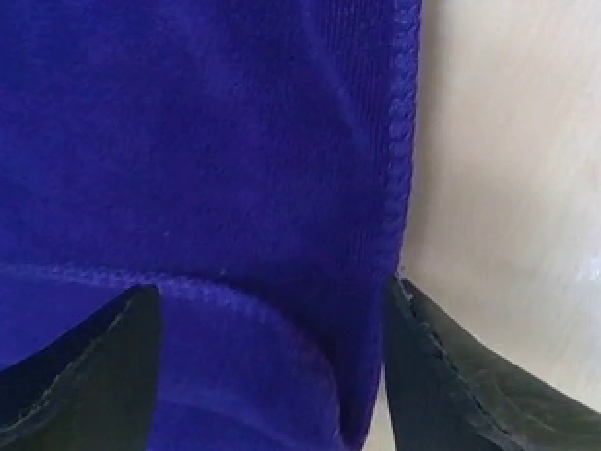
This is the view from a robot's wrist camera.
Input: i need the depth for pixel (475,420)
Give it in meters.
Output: 0.081 m
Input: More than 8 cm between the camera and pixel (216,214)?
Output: Yes
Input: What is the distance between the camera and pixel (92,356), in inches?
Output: 4.1 in
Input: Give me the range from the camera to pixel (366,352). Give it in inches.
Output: 7.3 in
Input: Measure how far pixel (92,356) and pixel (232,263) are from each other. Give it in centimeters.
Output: 8.7 cm
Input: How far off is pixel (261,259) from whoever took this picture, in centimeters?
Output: 18.7 cm
